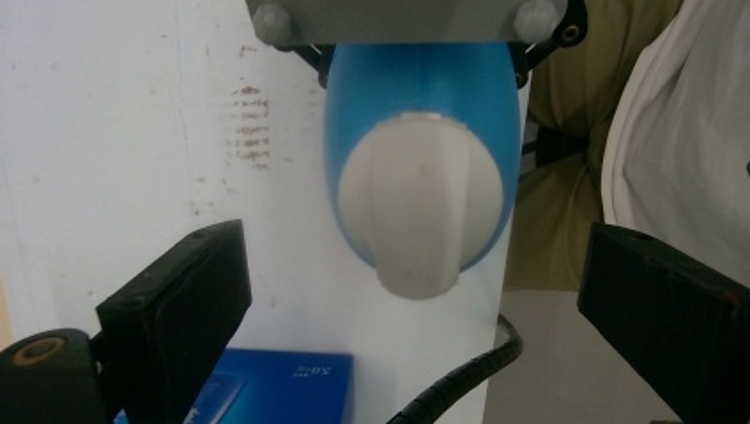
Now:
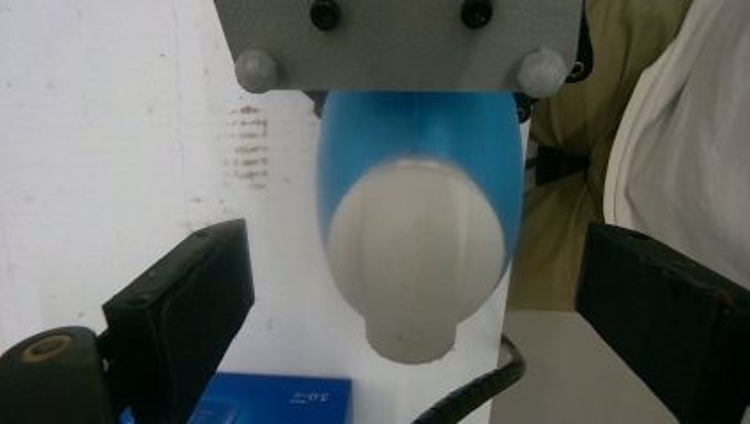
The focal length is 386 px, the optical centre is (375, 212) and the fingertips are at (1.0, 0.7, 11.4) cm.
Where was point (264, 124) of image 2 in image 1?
[265, 104]
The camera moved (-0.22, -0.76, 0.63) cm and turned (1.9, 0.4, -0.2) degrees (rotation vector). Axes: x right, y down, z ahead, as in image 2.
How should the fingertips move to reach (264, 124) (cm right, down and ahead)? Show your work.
Match in image 1: (265, 104)
Lens distortion: small
With the camera's turn undone = (265, 104) rotated by (-1.9, -0.4, 0.2) degrees = (263, 117)
Parallax in y = 117 - 124 = -7 px, too small to triangulate
Depth by eye ~ 33.2 cm
Right of the camera = (x - centre x) * depth / focal length = (264 - 375) * 33.2 / 386 = -9.5 cm
Down from the camera = (y - centre y) * depth / focal length = (124 - 212) * 33.2 / 386 = -7.6 cm
Offset = (right, down, depth) - fingertips = (-9.5, -7.6, 33.2) - (1.0, 0.7, 11.4) = (-10.5, -8.3, 21.8) cm
Between the fingers? no
